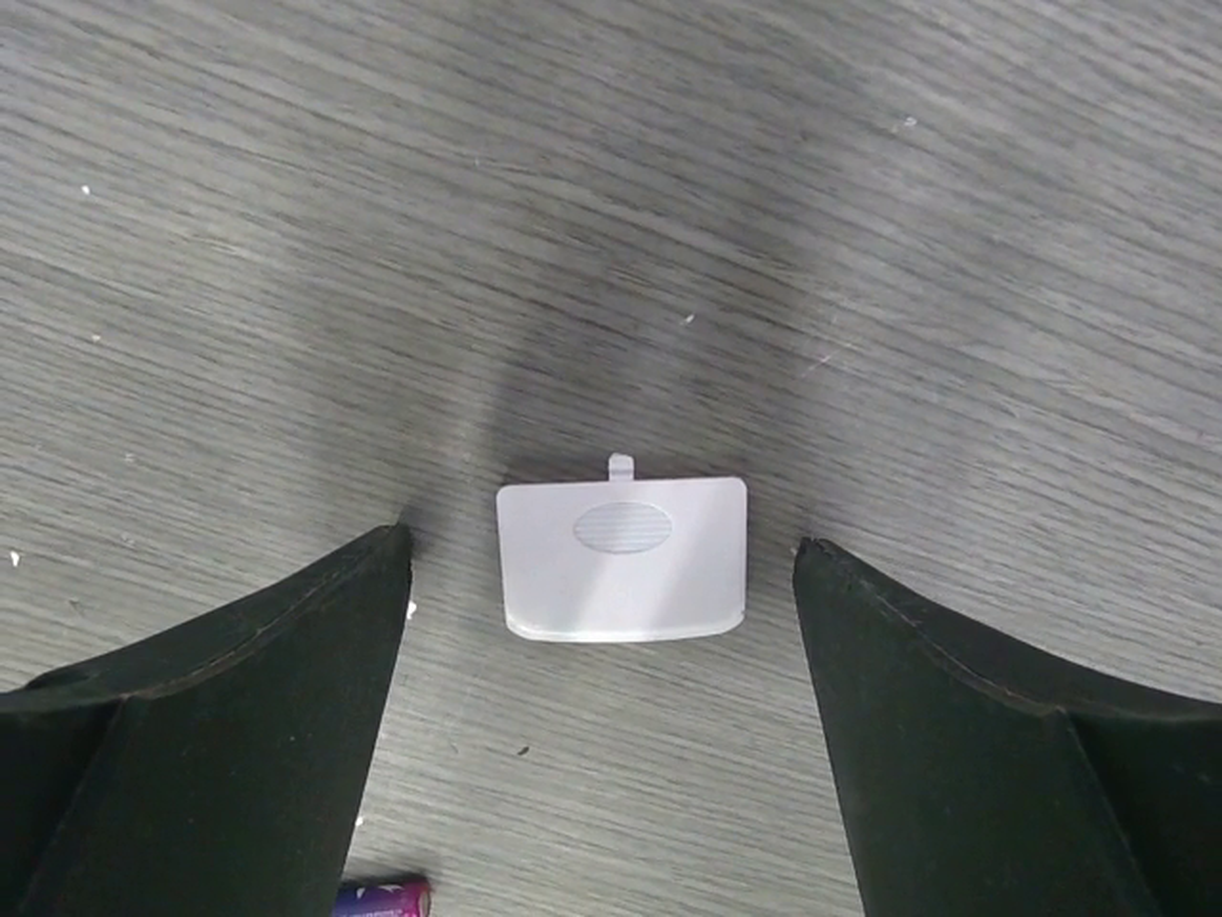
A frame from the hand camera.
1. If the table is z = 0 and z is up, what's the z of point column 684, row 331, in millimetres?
0 mm
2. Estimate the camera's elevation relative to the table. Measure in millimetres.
136 mm
